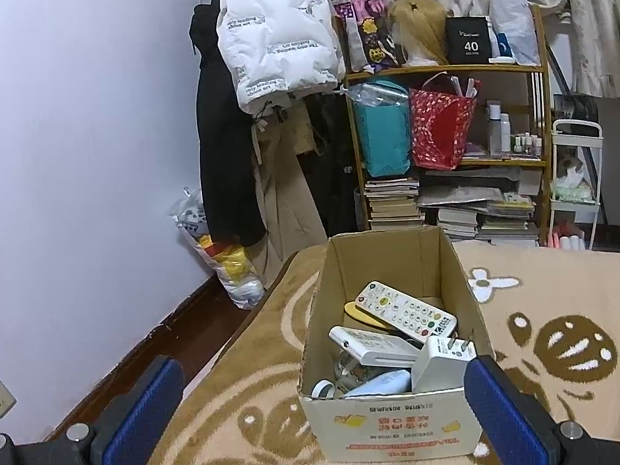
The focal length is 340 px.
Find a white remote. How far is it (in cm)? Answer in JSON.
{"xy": [418, 319], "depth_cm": 36.4}
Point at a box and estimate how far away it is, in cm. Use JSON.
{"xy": [412, 426], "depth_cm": 22.2}
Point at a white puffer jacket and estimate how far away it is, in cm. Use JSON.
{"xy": [278, 44], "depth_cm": 74.6}
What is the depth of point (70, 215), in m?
0.79
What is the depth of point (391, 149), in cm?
105.6
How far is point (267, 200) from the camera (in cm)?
115.6
